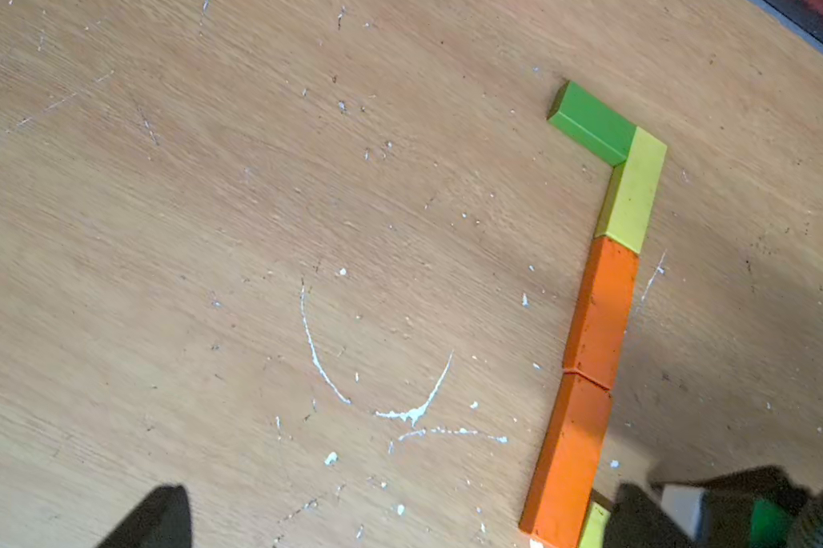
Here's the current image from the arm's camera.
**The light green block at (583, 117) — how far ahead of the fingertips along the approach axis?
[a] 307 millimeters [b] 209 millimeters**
[a] 307 millimeters

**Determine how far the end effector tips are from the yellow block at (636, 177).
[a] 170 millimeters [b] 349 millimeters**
[b] 349 millimeters

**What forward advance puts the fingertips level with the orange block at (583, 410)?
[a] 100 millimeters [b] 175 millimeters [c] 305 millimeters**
[b] 175 millimeters

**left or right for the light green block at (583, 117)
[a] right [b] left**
[a] right

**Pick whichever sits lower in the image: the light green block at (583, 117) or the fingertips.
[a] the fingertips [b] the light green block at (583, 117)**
[a] the fingertips

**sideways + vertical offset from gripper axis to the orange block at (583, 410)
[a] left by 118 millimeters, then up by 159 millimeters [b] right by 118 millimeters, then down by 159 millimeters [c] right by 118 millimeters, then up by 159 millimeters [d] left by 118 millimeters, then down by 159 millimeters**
[b] right by 118 millimeters, then down by 159 millimeters

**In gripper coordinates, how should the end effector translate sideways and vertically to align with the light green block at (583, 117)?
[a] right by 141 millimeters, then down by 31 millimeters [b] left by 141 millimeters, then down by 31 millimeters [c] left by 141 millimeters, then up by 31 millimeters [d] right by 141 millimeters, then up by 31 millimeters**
[a] right by 141 millimeters, then down by 31 millimeters

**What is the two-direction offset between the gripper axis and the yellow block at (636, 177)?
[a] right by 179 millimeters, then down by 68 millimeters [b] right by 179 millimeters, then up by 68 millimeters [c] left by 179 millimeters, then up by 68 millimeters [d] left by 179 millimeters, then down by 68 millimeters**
[a] right by 179 millimeters, then down by 68 millimeters

